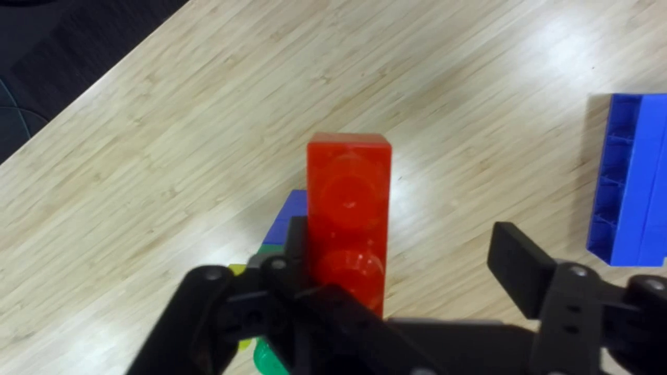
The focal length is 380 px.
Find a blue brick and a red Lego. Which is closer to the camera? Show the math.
Blue brick: pixel (628, 220), depth ≈ 27.8 cm
Red Lego: pixel (348, 171), depth ≈ 13.9 cm
Depths: 13.9 < 27.8
Closer: red Lego
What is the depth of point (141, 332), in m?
0.36
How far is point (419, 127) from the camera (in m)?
0.30
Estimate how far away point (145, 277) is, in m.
0.34
